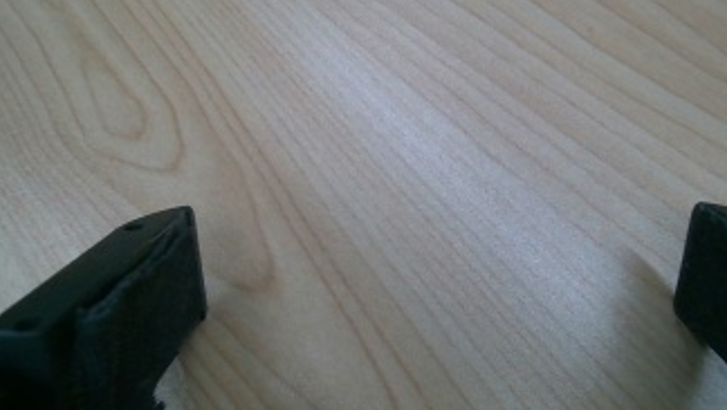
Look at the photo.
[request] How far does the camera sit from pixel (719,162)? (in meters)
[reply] 0.106 m
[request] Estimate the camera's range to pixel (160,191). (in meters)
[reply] 0.110 m
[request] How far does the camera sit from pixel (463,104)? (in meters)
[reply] 0.116 m
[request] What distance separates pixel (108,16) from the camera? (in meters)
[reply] 0.134 m
